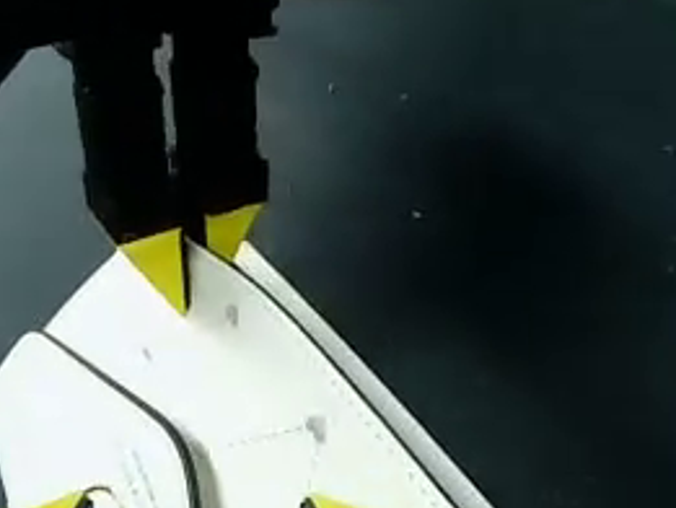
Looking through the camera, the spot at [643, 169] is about 6.7 inches away.
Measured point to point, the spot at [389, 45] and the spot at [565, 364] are 6.7 inches apart.
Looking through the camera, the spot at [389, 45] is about 10.0 inches away.
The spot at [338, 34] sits 10.9 inches from the camera.
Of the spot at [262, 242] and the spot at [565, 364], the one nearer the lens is the spot at [565, 364].
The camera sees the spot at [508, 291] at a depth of 6.9 inches.
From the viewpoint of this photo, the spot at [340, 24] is 11.0 inches away.
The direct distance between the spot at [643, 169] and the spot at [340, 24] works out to 6.9 inches.
